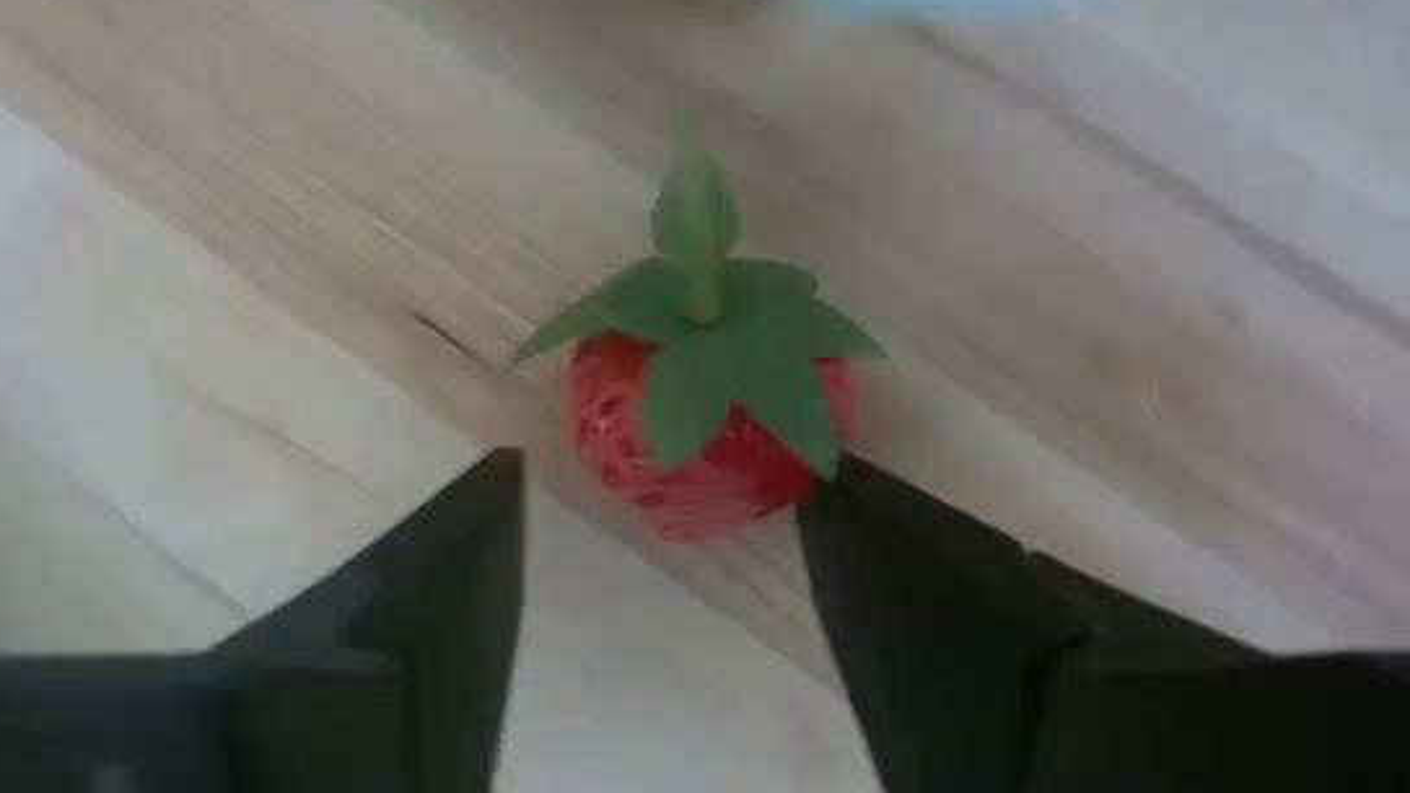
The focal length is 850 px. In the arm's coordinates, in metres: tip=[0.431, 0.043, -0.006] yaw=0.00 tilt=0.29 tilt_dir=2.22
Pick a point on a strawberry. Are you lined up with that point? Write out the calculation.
Strawberry: at (711, 369)
Where the gripper would land: (666, 475)
Error right in the picture: about 0.006 m
Error up in the picture: about 0.018 m
Picture right, in the arm's axes = (cos(yaw), sin(yaw)) = (cos(0.00), sin(0.00)) = (1.000, 0.000)
Picture up, in the arm's axes = (-sin(yaw), cos(yaw)) = (0.000, 1.000)
Move = error right * picture right + error up * picture up = 0.006 * (1.000, 0.000) + 0.018 * (0.000, 1.000) = (0.006, 0.018) m
Target = tip + move = (0.431, 0.043) + (0.006, 0.018) = (0.437, 0.061) m
Length of the move = sqrt(0.006^2 + 0.018^2) = 0.019 m
Lined up (within 0.02 m)? 0.019 < 0.02, so yes
